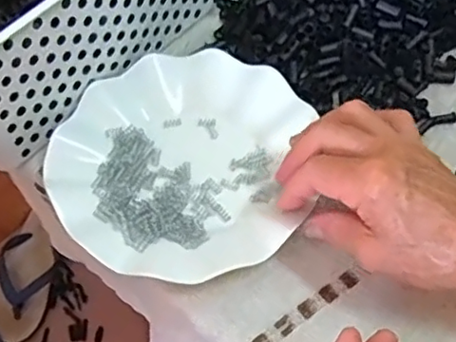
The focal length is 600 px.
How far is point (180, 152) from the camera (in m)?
0.405
